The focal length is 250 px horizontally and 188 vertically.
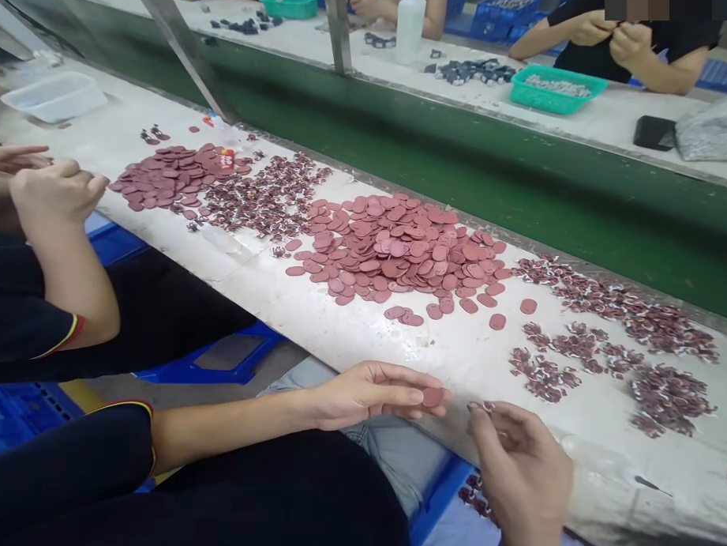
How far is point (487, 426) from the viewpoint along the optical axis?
23.9cm

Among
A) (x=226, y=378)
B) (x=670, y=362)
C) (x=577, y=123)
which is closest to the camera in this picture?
(x=670, y=362)

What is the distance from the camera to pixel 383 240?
0.410 metres

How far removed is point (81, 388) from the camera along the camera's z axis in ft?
4.216

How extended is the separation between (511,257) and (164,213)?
0.694 m

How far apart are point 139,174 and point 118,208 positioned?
0.112 metres

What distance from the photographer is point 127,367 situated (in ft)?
1.867

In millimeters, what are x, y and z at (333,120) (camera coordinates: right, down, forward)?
(-75, -521, 665)

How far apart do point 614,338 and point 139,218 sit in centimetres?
91.4

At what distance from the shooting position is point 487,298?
1.297 ft

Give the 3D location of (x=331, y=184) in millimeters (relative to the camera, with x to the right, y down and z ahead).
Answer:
(-66, -249, 540)

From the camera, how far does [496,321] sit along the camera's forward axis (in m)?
0.374

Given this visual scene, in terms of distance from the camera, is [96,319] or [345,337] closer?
[345,337]

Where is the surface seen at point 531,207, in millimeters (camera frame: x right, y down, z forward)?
(340, -174, 492)

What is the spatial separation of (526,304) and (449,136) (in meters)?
0.561

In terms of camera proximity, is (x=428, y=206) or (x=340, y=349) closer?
(x=340, y=349)

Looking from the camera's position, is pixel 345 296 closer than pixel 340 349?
No

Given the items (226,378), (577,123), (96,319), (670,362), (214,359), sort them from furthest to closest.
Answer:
1. (214,359)
2. (226,378)
3. (577,123)
4. (96,319)
5. (670,362)

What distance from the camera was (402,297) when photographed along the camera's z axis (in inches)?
15.87

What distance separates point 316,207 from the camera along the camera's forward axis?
0.506 metres

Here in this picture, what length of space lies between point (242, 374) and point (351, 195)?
3.281 ft

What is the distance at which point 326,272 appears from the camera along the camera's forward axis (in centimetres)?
43.4

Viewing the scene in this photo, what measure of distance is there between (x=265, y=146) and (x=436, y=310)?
63.4 cm
